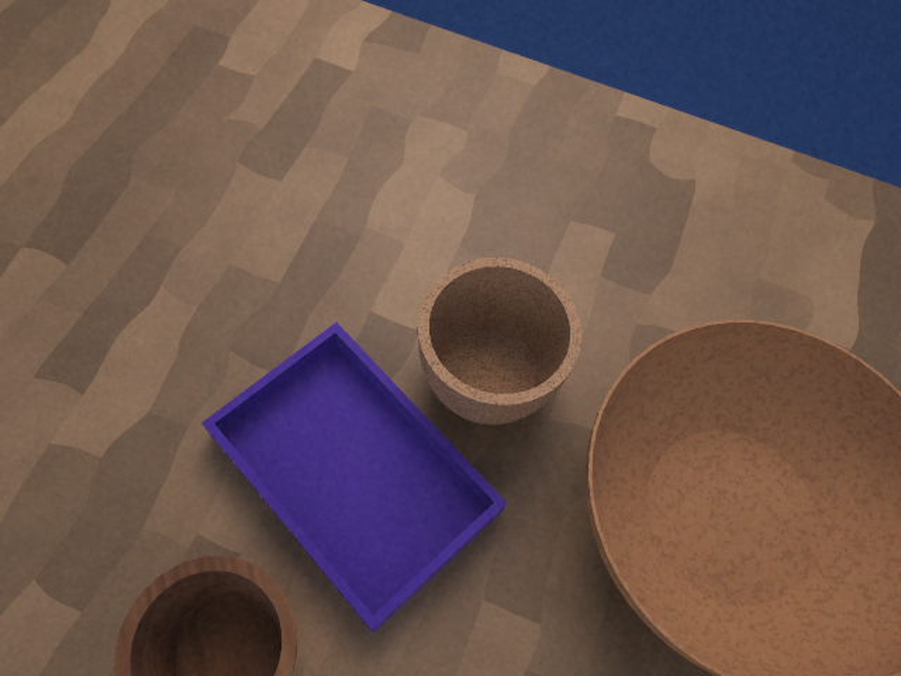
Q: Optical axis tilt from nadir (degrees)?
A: 26
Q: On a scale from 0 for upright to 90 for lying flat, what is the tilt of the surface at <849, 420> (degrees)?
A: 39
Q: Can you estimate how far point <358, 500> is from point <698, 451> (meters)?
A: 0.13
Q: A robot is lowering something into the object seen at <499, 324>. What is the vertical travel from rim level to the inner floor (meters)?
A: 0.04
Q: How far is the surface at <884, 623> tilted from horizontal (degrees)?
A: 54
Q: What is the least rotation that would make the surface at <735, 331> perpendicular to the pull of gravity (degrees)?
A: 82
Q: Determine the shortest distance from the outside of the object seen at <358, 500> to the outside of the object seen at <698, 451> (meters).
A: 0.03
